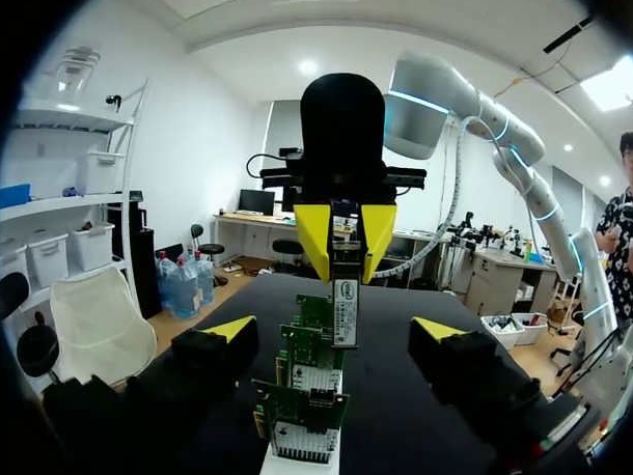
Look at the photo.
Operator: What depth would a depth sensor at the camera report for the point at (x=253, y=77)?
A. 1.1 metres
B. 2.2 metres
C. 4.2 metres
D. 0.6 metres
Robot: B
Operator: What's the z-distance of the point at (x=429, y=280) from the camera?
A. 2.5 metres
B. 22.6 metres
C. 10.8 metres
D. 5.2 metres
Robot: A
Operator: How far does the point at (x=472, y=252) lie from the point of view of this shot?
A. 2.7 metres
B. 4.3 metres
C. 1.1 metres
D. 1.7 metres
Robot: D
Operator: Any idea how far the point at (x=429, y=280) is from the point at (x=295, y=309)?
A. 4.1 metres
B. 6.7 metres
C. 11.0 metres
D. 2.5 metres
Robot: D
Operator: Is the point at (x=295, y=309) farther from the camera than the point at (x=162, y=194), or is it the other way around?
A. the point at (x=162, y=194)
B. the point at (x=295, y=309)
Robot: A
Operator: i need the depth for the point at (x=283, y=115)
A. 3.0 metres
B. 5.1 metres
Robot: A
Operator: If I'm looking through this camera, how far away is the point at (x=271, y=230)?
A. 2.2 metres
B. 1.5 metres
C. 4.9 metres
D. 3.3 metres
Robot: D
